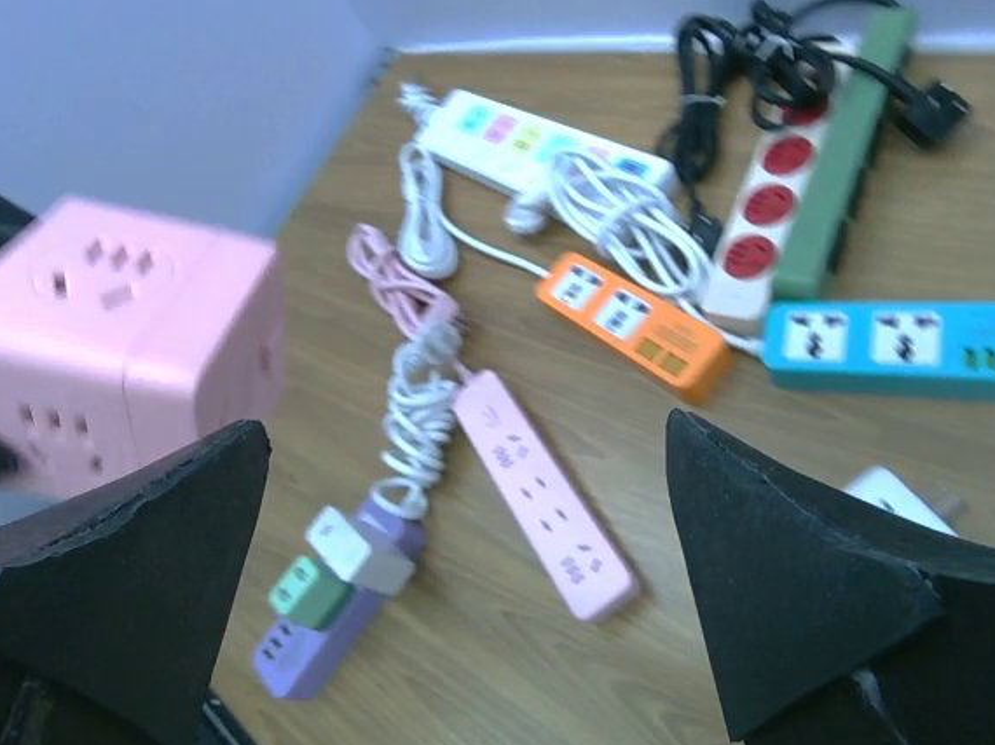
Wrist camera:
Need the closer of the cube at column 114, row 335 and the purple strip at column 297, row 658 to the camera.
the cube
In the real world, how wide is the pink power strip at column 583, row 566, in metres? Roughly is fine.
0.05 metres
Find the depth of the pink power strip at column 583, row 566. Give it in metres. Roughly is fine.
0.44 metres
